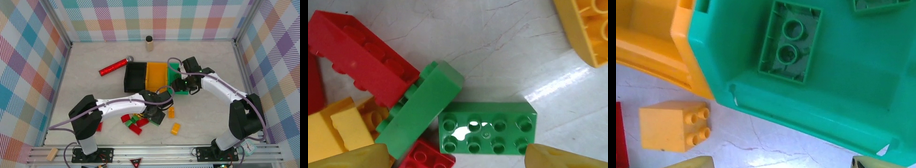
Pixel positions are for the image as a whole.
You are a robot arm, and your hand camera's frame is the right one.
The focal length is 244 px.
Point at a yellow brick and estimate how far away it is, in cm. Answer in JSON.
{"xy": [673, 125], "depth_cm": 17.4}
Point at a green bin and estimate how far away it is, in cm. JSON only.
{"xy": [843, 52], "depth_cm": 16.6}
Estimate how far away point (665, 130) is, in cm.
17.6
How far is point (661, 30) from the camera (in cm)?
20.0
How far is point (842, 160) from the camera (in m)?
0.176
